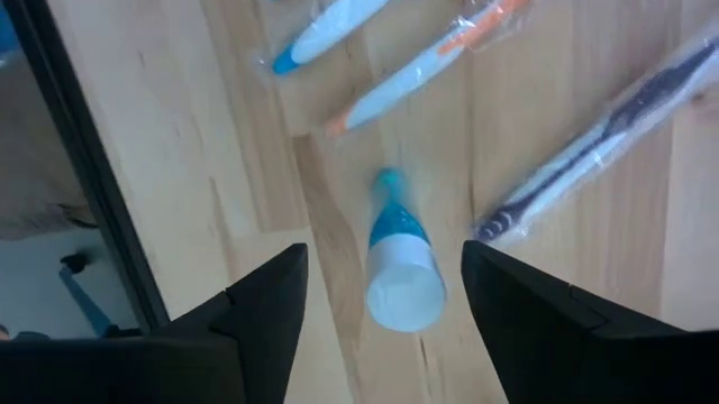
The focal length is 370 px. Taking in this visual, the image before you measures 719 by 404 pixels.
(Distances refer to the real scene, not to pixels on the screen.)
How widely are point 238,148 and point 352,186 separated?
5.9 centimetres

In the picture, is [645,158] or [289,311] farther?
[645,158]

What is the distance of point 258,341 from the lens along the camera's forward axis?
6.5cm

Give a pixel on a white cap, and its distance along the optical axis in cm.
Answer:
(401,275), 9.5 cm

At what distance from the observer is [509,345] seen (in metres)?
0.081

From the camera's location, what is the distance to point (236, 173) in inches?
7.28

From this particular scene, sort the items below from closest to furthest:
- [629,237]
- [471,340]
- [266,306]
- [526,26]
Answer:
1. [266,306]
2. [526,26]
3. [629,237]
4. [471,340]

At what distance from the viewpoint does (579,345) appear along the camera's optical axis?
6.0cm

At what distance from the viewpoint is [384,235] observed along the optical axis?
114mm

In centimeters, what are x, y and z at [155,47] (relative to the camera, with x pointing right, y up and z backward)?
(-9.4, 7.0, -16.8)

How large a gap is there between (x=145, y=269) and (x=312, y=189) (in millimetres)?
110

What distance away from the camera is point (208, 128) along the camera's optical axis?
17.8cm

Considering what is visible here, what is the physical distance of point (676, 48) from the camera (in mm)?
155

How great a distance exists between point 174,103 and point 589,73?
0.193 metres

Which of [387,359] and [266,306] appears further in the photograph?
[387,359]

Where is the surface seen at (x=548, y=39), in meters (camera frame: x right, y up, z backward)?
(0.083, 0.069, -0.158)

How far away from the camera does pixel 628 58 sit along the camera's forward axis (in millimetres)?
158

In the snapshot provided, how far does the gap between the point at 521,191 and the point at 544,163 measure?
0.017 meters
